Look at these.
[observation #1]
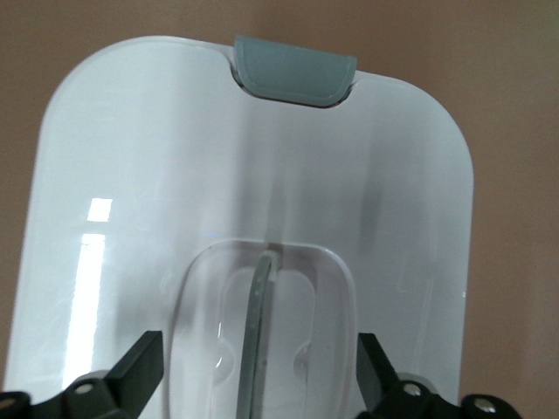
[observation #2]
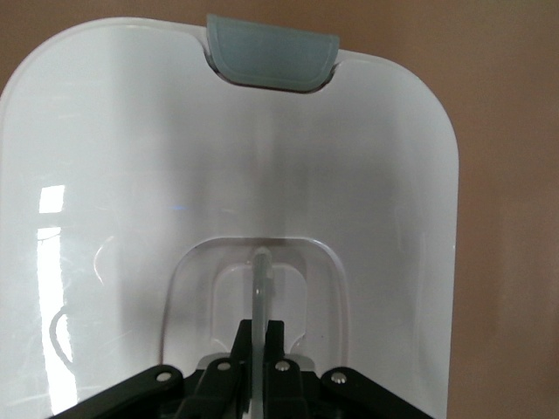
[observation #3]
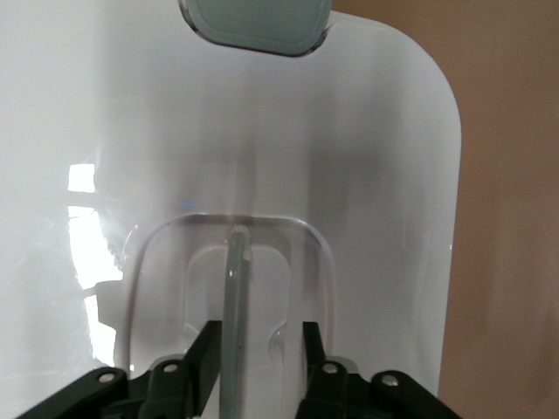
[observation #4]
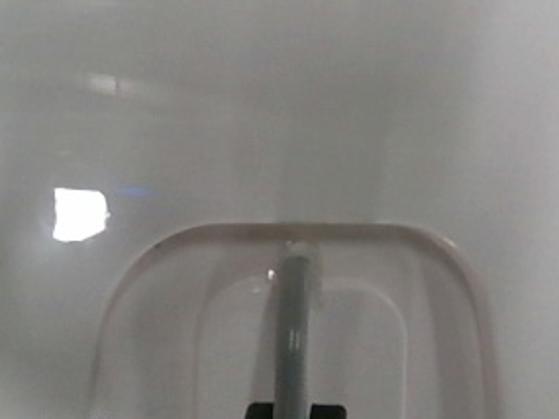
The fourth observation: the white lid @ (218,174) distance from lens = 18.9 cm
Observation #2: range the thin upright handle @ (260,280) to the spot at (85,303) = 9.3 cm
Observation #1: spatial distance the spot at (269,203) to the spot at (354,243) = 5.5 cm
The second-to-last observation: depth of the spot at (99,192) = 13.3 cm
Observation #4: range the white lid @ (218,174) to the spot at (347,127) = 3.4 cm
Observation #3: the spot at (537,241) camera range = 41.1 cm
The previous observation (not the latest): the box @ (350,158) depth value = 15.9 cm
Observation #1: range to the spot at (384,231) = 20.0 cm
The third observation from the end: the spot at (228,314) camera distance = 19.5 cm
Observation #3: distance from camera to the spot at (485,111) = 37.3 cm
